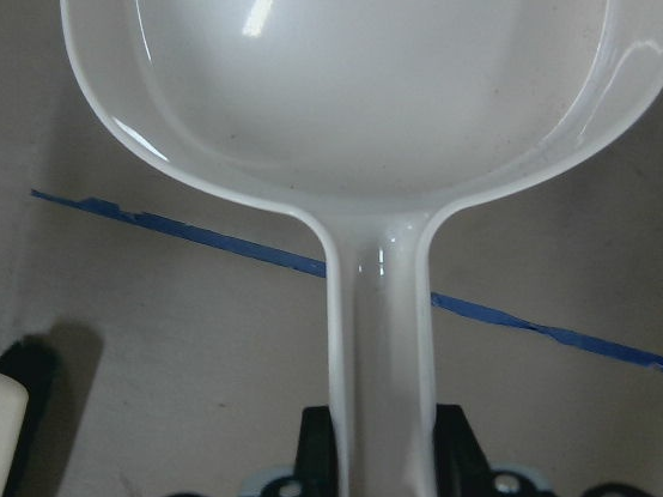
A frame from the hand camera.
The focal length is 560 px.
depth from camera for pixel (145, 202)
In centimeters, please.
about 36.7 centimeters
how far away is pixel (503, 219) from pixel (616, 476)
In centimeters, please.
about 19.0 centimeters
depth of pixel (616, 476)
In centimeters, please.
about 37.1 centimeters
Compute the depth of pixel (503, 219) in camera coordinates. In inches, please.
about 13.9 inches
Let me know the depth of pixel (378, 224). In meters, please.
about 0.172 meters
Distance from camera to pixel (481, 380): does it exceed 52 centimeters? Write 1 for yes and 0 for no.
0
